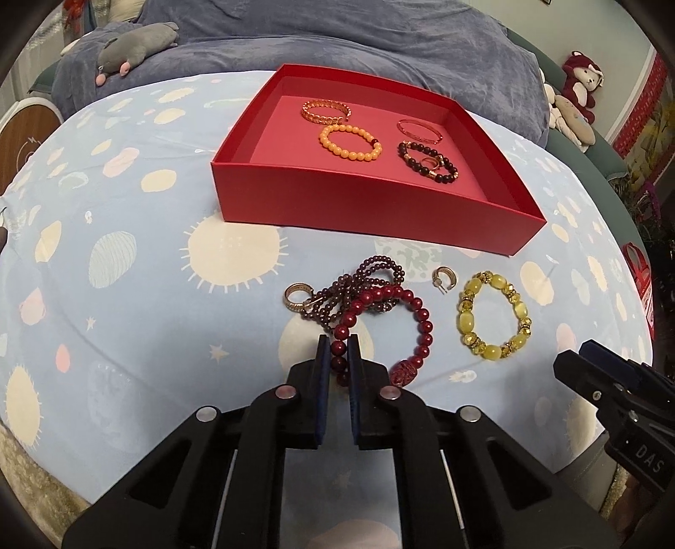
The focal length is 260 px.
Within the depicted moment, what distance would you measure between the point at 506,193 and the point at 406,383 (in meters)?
0.20

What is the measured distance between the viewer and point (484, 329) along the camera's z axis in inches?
6.06

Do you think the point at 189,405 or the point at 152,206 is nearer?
the point at 189,405

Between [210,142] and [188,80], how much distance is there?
0.29m

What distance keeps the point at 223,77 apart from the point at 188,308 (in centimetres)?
42.1

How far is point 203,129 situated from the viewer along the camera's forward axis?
0.22 metres

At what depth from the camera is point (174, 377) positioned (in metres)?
0.11

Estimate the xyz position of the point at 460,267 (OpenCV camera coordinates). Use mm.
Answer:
(91, -5, 177)

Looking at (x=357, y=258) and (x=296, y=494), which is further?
(x=357, y=258)

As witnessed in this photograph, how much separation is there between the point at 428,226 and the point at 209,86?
0.39 m

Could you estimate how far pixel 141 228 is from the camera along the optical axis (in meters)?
0.15

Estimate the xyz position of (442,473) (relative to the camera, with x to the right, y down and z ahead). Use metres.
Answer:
(0.024, 0.046, 0.043)

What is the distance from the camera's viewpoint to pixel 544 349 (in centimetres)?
15.3

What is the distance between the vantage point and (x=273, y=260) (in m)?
0.15

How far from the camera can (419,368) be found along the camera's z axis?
5.27 inches

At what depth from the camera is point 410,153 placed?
24.9 centimetres

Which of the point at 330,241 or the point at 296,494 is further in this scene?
the point at 330,241

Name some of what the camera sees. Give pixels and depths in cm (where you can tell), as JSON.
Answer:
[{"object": "grey plush toy", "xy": [135, 46]}, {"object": "blue-grey blanket", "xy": [337, 38]}, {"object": "dark red bead bracelet", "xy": [424, 320]}, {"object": "gold hoop earring", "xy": [295, 295]}, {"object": "red box", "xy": [359, 202], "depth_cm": 14.9}, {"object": "purple bead strand", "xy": [371, 265]}]
